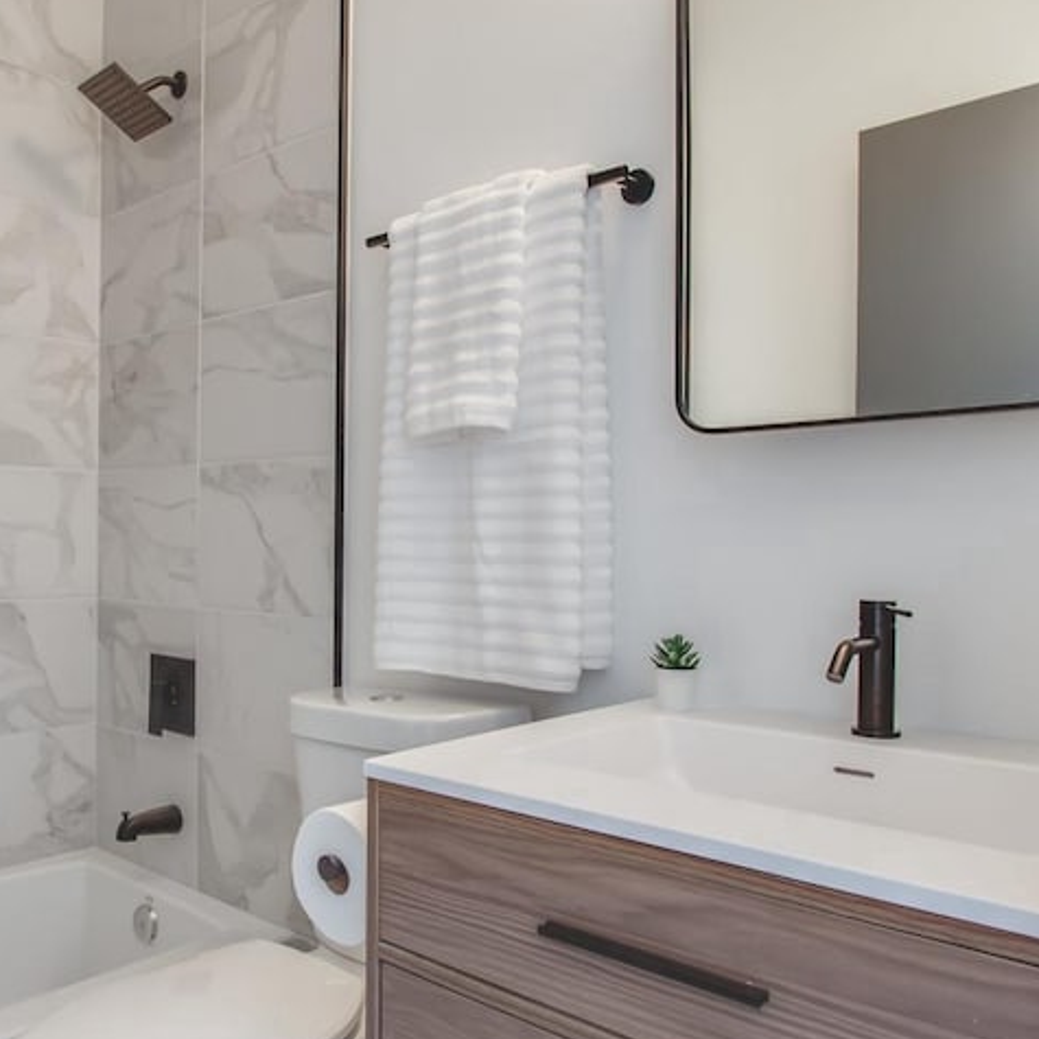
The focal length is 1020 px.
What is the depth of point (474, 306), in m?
1.444
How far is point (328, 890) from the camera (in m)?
1.252
